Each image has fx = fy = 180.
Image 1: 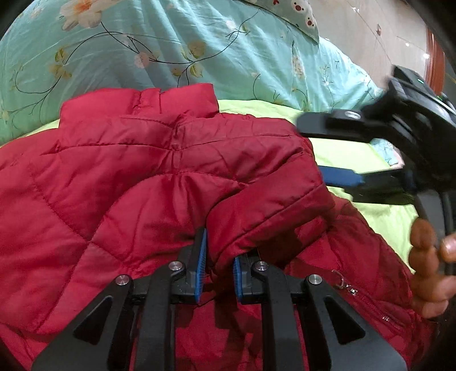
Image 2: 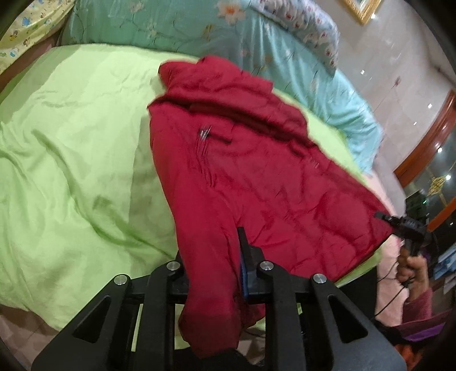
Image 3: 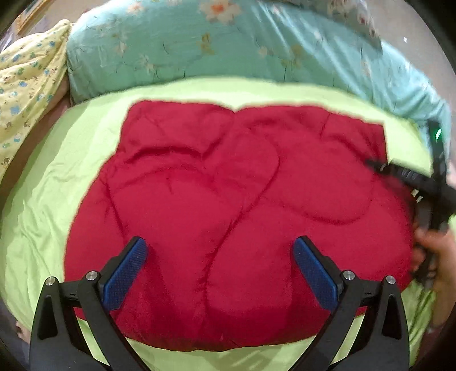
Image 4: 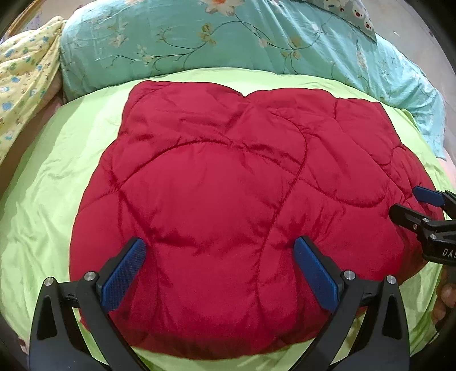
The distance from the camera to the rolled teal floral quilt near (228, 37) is 0.357 meters.
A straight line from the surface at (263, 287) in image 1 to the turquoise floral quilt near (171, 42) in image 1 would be 0.369 meters long.
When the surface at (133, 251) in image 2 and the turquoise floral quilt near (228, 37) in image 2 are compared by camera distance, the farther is the turquoise floral quilt near (228, 37) in image 2.
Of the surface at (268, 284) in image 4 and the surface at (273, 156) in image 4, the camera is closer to the surface at (268, 284) in image 4.
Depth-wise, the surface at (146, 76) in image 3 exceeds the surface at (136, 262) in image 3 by 0.346 meters.
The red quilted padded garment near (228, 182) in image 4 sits 0.116 meters from the camera.
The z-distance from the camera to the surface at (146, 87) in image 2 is 0.344 meters.
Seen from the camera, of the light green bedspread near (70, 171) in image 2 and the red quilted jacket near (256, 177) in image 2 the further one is the red quilted jacket.
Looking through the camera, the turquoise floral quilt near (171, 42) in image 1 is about 0.235 meters away.
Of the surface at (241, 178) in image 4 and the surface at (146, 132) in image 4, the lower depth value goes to the surface at (241, 178) in image 4.
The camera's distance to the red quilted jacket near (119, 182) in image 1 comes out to 0.121 meters.
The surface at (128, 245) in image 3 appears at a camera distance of 0.092 meters.
